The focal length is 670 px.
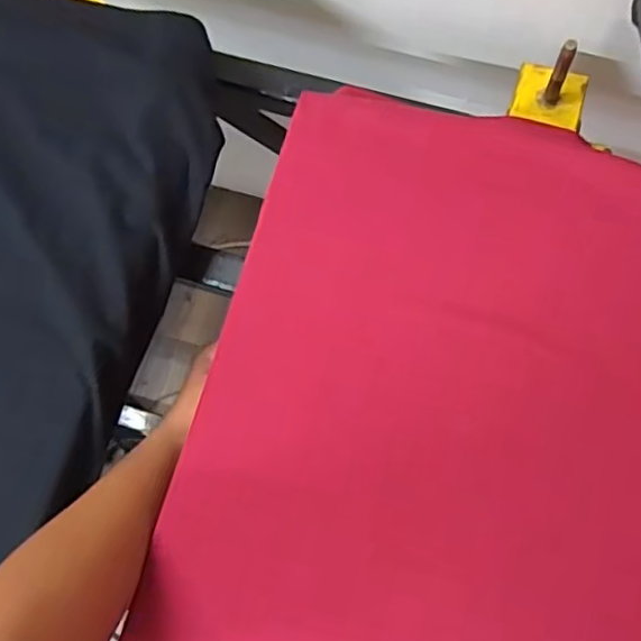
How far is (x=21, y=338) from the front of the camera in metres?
0.535

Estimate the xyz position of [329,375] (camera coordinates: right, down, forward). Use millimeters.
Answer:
(10, 44, 539)

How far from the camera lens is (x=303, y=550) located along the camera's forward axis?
1.666 ft

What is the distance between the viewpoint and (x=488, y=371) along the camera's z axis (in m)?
0.550

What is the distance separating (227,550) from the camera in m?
0.497

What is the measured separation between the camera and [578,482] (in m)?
0.514

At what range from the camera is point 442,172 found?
22.31 inches

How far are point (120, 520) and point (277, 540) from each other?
4.41 inches

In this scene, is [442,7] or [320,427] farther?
[442,7]

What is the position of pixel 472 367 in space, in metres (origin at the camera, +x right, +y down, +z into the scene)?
(0.129, 0.040, 0.552)

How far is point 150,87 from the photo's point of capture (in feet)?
1.766

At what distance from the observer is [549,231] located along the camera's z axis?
1.835 feet

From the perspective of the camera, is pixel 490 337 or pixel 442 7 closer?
pixel 490 337

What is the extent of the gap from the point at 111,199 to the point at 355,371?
23.8 cm

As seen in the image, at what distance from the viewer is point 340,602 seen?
1.647 ft

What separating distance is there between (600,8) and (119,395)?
2.051 ft

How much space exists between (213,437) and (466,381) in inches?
8.15

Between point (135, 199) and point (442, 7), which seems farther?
point (442, 7)

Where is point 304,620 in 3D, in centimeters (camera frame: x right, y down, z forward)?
(-0.9, 21.8, 49.5)

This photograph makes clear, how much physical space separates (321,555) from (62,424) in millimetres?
218

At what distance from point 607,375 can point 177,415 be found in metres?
0.350
